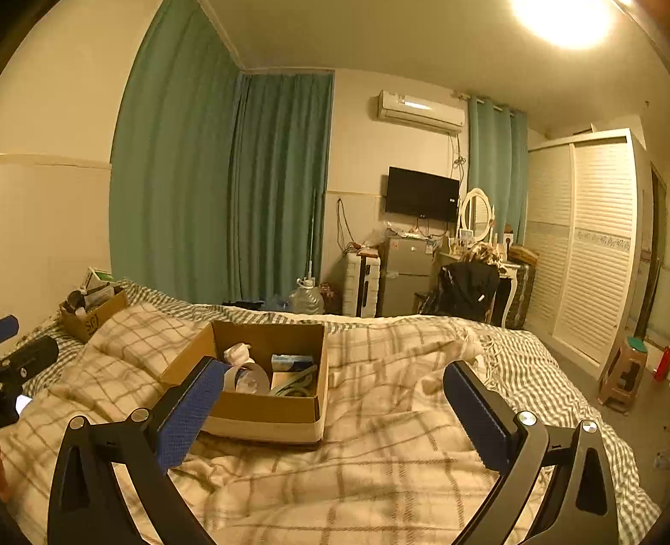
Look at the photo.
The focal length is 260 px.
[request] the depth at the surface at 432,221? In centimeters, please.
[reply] Around 242.2 cm.
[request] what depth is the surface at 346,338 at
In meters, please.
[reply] Around 0.525 m.
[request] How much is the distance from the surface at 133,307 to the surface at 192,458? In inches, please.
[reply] Around 17.2 in.
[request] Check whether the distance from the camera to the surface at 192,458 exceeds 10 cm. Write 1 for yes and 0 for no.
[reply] 1
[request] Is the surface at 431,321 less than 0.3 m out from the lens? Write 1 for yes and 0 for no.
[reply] 0
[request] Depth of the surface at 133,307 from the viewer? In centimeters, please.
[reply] Around 50.5 cm.
